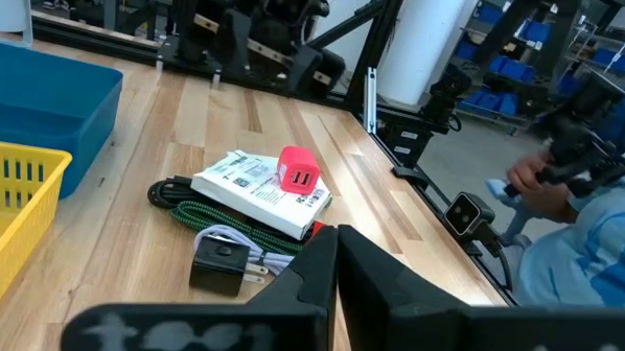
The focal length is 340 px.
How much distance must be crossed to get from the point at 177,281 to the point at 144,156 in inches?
7.45

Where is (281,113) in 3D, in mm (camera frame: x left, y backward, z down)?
(60, -654, -119)

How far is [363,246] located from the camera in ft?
0.29

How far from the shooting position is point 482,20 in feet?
13.63

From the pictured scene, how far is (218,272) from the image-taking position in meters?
0.24

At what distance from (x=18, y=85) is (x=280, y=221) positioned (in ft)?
1.15

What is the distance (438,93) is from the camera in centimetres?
86.7

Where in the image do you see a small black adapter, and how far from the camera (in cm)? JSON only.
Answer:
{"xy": [220, 272], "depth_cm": 24.4}

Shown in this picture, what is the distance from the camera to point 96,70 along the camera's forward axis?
0.39 meters

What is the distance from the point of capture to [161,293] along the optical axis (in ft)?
0.80

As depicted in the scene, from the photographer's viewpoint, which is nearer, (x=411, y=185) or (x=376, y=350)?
(x=376, y=350)

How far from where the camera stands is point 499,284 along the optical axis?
38.9 centimetres

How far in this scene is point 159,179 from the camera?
359 mm

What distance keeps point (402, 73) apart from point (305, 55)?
3.92 metres

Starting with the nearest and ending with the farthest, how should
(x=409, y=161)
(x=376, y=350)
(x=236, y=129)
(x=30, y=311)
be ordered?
(x=376, y=350)
(x=30, y=311)
(x=236, y=129)
(x=409, y=161)

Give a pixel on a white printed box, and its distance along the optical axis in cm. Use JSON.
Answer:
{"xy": [259, 186], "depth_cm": 32.8}

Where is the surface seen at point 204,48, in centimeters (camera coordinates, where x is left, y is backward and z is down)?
(12.7, -39.8, -14.9)

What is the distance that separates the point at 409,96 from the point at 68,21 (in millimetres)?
3851

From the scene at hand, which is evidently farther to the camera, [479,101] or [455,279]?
[479,101]
